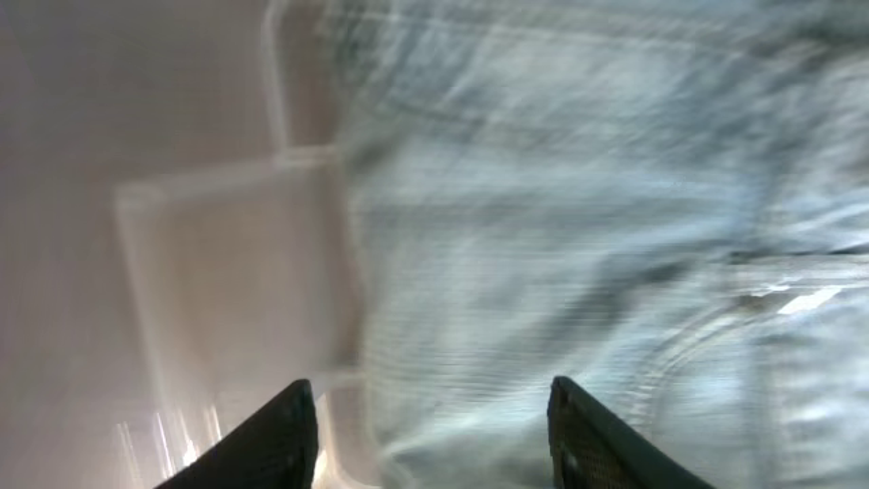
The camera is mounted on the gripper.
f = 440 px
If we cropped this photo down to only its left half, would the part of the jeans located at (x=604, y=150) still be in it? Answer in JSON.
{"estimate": "no"}
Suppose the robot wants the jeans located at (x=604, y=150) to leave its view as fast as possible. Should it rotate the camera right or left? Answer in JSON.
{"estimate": "left"}
